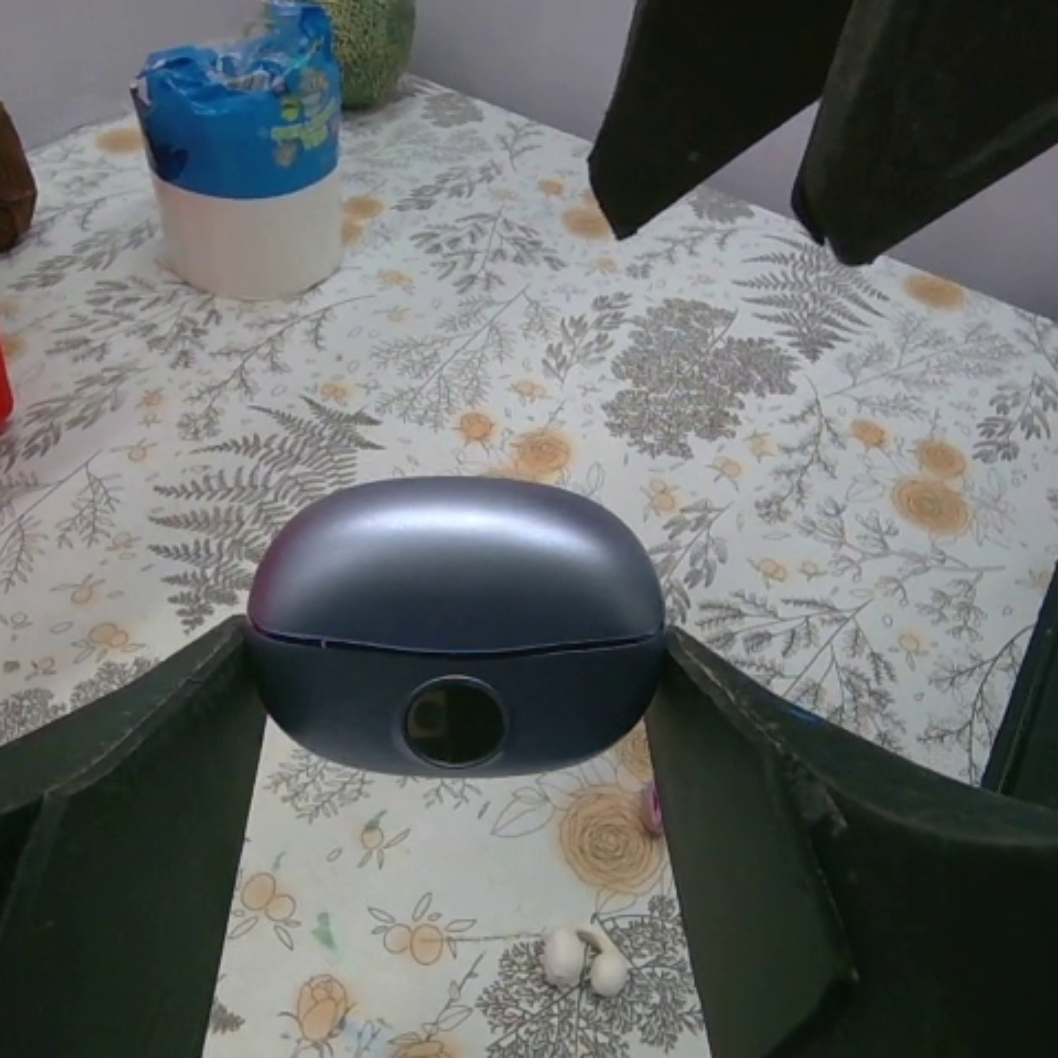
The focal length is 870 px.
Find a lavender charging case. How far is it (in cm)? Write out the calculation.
Pixel: (446, 627)
Edges: (250, 625), (662, 625)
Span in pixels = 662 - 250 = 412 px
Physical span ~ 5.9 cm
Depth = focal length * physical span / span in pixels = 870 * 5.9 / 412 = 12.5 cm
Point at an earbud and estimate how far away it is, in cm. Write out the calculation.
Pixel: (563, 946)
Edges: (542, 948), (628, 968)
Span in pixels = sqrt((628 - 542)**2 + (968 - 948)**2) = 88 px
Physical span ~ 2.9 cm
Depth = focal length * physical span / span in pixels = 870 * 2.9 / 88 = 28.7 cm
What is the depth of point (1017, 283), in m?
0.615
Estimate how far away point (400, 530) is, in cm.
12.3
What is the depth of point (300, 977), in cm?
28.3
